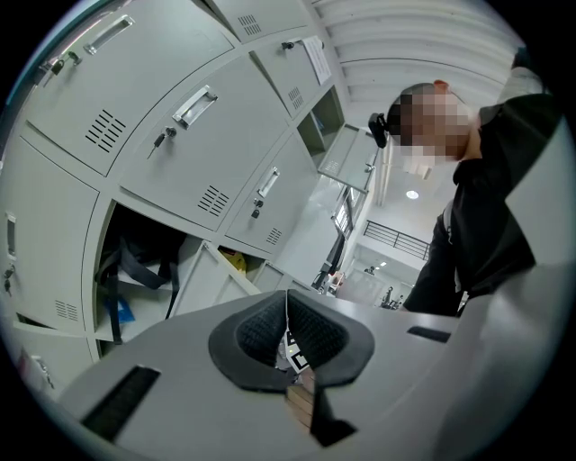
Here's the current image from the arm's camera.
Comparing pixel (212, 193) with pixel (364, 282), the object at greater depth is pixel (364, 282).
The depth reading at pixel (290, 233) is 647 millimeters.
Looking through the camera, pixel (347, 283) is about 1528 millimeters away.
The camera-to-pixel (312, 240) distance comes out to 734 millimeters.
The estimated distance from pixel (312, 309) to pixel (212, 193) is 342 millimeters.
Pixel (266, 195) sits 455 millimeters from the camera.
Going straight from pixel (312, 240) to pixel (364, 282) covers 1216 millimeters.
